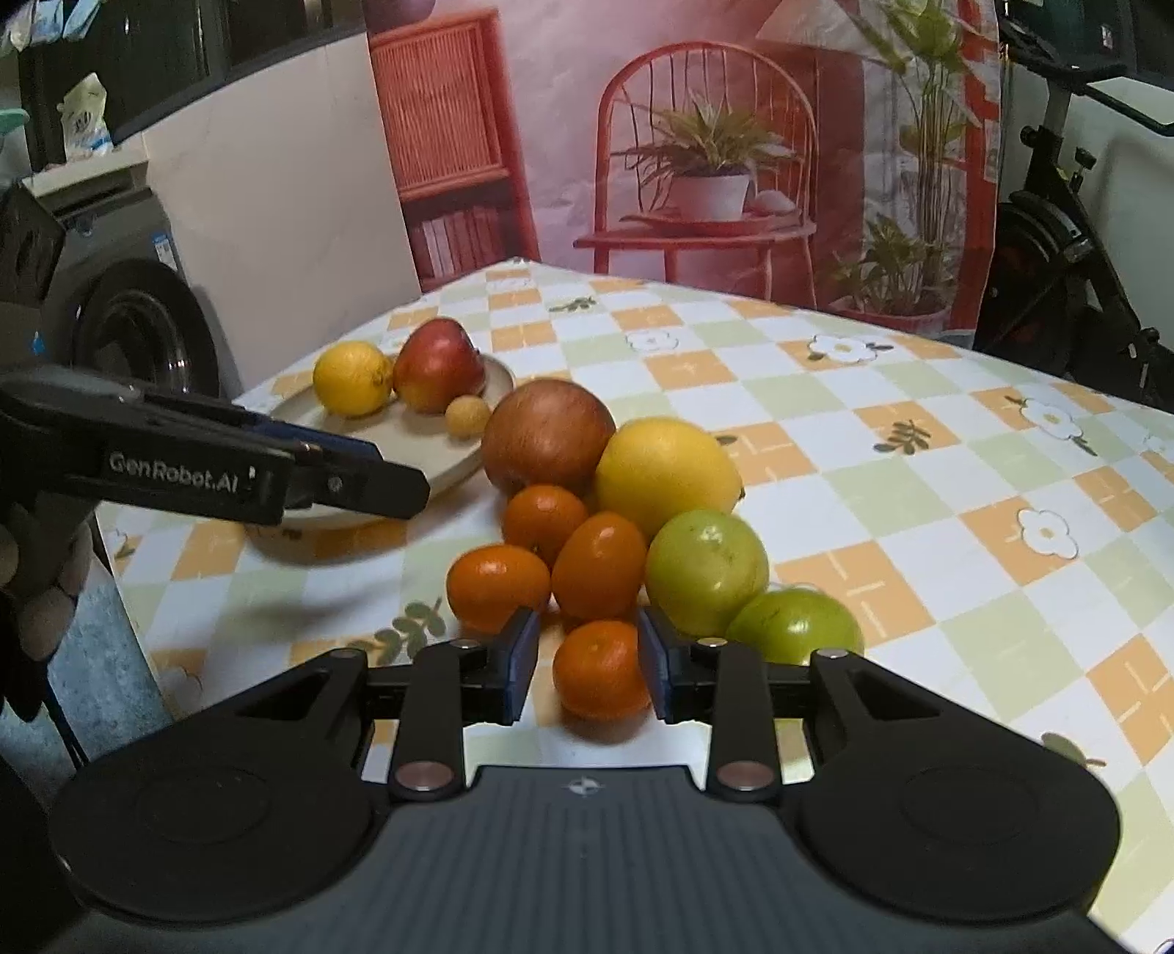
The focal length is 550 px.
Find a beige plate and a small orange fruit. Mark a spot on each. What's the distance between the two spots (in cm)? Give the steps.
Beige plate: at (409, 439), depth ≈ 33.7 cm
Small orange fruit: at (491, 581), depth ≈ 19.9 cm
Gap in the image plane ≈ 10.0 cm
Depth gap = 33.7 − 19.9 = 13.8 cm
Straight-line distance = √(gap in the image plane² + depth gap²) = √(10.0² + 13.8²) = 17.0 cm
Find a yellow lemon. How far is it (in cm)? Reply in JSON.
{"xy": [352, 372], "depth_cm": 33.8}
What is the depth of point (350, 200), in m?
1.011
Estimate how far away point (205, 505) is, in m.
0.109
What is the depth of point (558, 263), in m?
0.886
